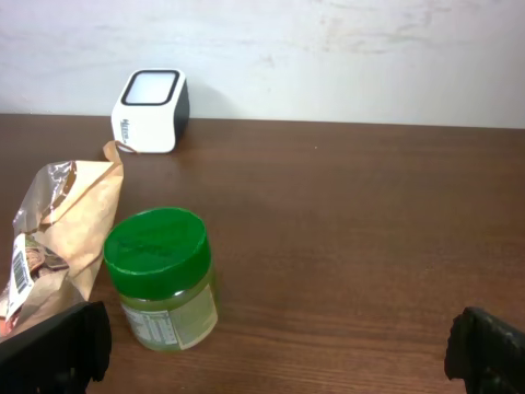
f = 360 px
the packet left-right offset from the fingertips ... Left by 6.3 inches
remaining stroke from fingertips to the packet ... 6.4 inches
